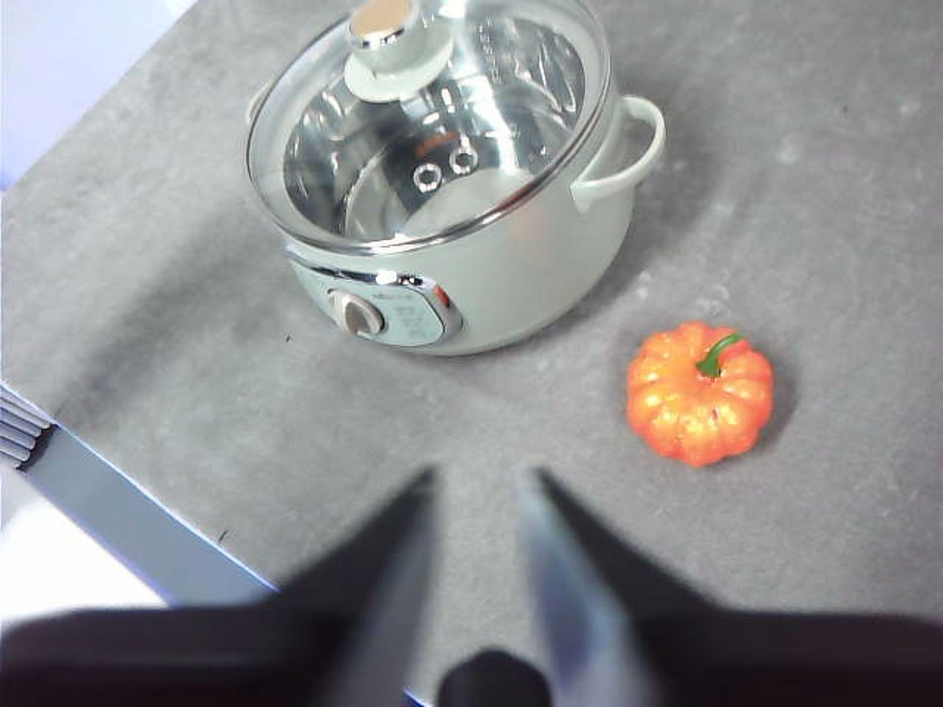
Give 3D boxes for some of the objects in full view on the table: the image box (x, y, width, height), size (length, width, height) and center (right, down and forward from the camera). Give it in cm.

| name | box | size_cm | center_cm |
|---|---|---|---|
| orange pumpkin | [626, 323, 148, 144] | [7.5, 7.4, 5.9] | [13.0, 2.7, 38.1] |

